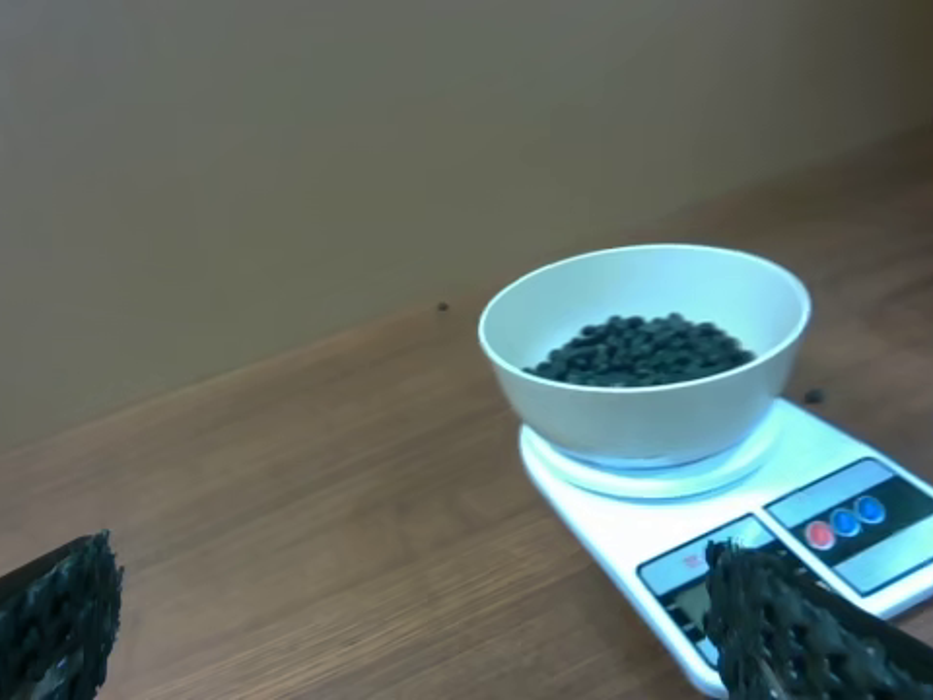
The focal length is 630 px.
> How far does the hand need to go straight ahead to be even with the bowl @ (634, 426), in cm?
16.8 centimetres.
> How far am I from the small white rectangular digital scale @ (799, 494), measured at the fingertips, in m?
0.278 metres.
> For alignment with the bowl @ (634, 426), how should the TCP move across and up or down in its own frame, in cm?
9.2 centimetres right and 8.2 centimetres down.
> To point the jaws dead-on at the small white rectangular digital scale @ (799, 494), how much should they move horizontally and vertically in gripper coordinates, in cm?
18.0 centimetres right and 12.3 centimetres down.
